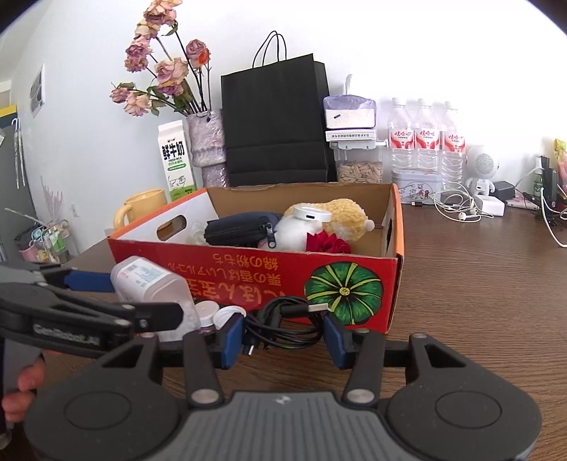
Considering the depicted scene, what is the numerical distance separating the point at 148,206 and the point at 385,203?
1.429ft

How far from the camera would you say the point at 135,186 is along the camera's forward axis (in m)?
0.976

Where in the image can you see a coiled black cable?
[283,321]

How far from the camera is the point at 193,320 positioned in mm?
193

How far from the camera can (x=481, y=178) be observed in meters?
0.469

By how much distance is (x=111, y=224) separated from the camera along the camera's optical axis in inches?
45.56

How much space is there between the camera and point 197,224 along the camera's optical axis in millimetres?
435

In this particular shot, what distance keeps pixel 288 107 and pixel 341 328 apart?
53.1 centimetres

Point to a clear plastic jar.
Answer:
(148, 284)

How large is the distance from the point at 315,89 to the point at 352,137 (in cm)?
13.3

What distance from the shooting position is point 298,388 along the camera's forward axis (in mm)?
153

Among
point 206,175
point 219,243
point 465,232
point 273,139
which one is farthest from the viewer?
point 206,175

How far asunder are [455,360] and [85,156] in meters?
1.540

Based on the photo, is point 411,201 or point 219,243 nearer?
point 219,243

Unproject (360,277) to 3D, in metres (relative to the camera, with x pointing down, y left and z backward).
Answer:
(0.032, -0.053, -0.173)

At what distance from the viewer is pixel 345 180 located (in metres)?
0.544

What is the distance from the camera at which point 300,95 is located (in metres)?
0.513

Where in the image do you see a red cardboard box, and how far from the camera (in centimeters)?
(354,280), 17.6 centimeters

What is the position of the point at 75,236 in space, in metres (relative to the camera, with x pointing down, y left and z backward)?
(0.003, 1.440, -1.416)
